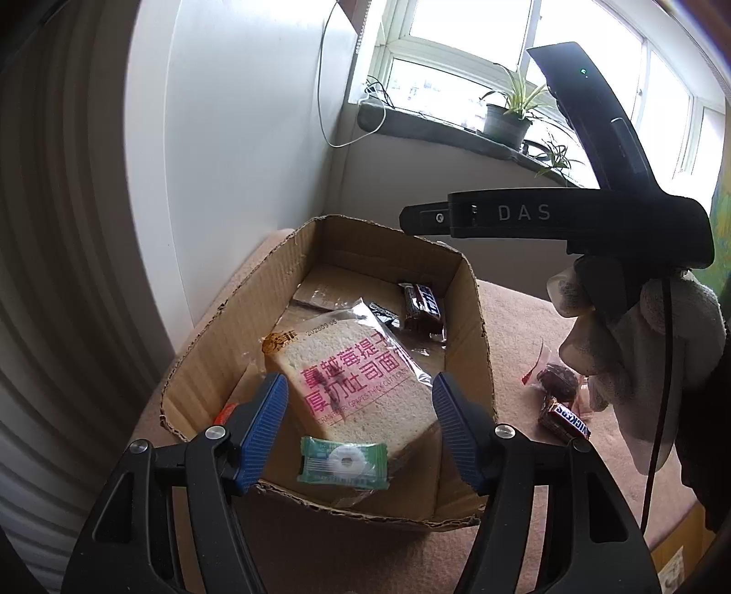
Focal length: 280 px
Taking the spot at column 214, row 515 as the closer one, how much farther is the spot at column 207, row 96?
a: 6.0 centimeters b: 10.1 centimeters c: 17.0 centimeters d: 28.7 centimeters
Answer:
b: 10.1 centimeters
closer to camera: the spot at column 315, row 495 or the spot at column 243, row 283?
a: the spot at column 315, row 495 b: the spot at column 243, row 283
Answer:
a: the spot at column 315, row 495
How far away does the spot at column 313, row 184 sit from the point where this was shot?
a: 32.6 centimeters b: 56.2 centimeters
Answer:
b: 56.2 centimeters
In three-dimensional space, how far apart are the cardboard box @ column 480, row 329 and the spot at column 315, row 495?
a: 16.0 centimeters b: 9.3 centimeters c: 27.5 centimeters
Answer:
a: 16.0 centimeters
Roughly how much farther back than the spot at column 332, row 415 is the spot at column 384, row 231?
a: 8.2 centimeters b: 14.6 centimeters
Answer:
b: 14.6 centimeters
